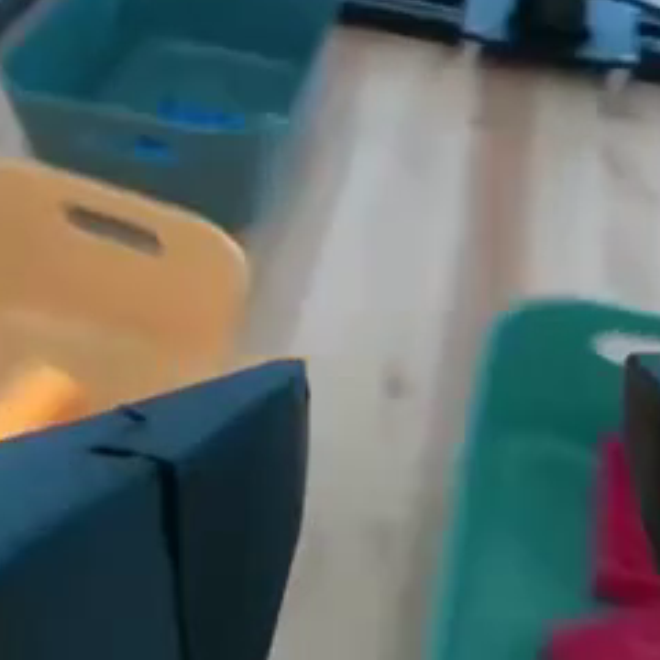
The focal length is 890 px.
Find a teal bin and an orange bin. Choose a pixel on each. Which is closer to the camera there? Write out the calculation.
Teal bin: at (160, 59), depth ≈ 58.5 cm
Orange bin: at (37, 292), depth ≈ 41.0 cm
Comparison: 41.0 < 58.5
Closer to the camera: orange bin
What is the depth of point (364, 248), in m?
0.484
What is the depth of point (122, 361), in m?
0.401
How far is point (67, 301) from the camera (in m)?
0.409
